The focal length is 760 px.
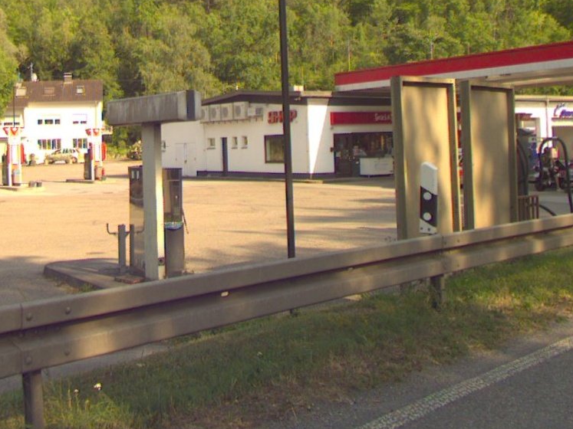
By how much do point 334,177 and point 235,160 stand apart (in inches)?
276

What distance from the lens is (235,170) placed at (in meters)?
43.8

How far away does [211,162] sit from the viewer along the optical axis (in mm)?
45589

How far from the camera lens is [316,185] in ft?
114

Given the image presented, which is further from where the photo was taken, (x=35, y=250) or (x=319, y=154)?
(x=319, y=154)

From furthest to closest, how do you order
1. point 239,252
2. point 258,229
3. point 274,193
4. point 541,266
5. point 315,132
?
point 315,132 > point 274,193 > point 258,229 > point 239,252 > point 541,266

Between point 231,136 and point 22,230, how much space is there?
27494 mm

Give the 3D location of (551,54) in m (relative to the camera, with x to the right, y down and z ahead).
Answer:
(9.70, -5.94, 31.47)

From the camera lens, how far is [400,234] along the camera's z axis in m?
6.62

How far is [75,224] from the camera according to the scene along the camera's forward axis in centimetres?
1857

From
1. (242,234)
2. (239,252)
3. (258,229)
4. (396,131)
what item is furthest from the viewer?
(258,229)

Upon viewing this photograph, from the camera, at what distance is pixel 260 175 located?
4200 cm

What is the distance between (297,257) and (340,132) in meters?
27.5

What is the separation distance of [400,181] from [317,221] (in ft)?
37.6

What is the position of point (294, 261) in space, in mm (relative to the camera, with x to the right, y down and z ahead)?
(92, 715, 12670)

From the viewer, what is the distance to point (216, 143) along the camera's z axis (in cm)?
4526

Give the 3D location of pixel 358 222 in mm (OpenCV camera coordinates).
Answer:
(1623, 157, 19199)

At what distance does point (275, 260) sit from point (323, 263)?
74 centimetres

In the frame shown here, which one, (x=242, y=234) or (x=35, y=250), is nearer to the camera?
(x=35, y=250)

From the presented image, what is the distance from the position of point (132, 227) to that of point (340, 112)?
1187 inches

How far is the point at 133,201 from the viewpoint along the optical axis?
10.3 m

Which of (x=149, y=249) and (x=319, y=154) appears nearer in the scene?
(x=149, y=249)

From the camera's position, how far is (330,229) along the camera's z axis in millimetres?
17370
